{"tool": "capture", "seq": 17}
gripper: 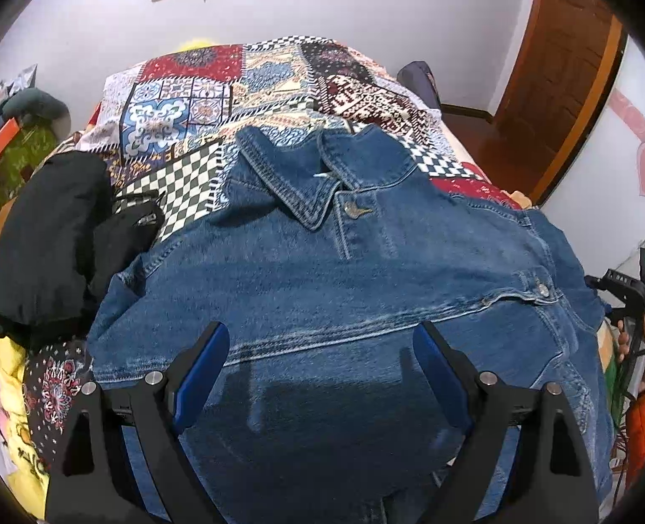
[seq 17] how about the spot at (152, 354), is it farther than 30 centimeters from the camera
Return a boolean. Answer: False
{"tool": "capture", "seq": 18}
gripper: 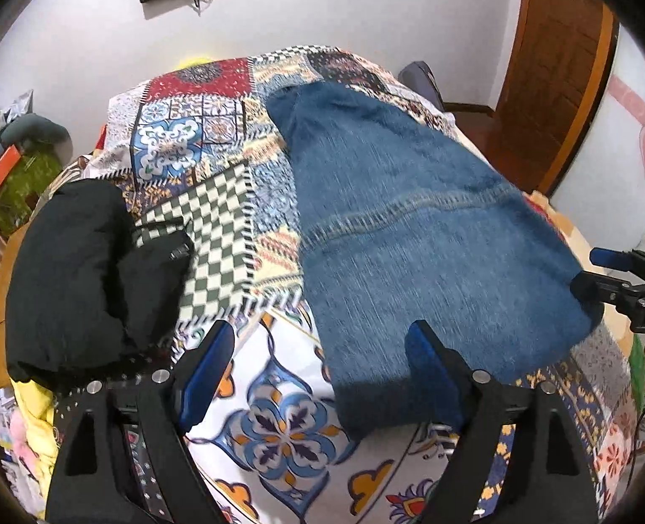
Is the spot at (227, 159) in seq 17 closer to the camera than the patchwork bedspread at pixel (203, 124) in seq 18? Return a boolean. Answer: True
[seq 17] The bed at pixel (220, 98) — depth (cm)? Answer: 41.0
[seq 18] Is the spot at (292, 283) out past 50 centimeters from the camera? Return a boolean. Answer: False
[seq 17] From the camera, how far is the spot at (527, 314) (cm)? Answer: 18.9
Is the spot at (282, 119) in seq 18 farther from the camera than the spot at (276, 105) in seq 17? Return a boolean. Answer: False
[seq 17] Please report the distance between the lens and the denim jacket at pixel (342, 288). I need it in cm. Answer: 18.3
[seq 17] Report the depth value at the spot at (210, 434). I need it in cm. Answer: 11.3
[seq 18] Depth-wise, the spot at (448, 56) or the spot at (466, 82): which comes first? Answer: spot at (448, 56)
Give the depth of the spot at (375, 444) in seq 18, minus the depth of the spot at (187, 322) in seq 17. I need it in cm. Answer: -2.8
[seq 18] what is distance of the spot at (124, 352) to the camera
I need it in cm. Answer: 15.3
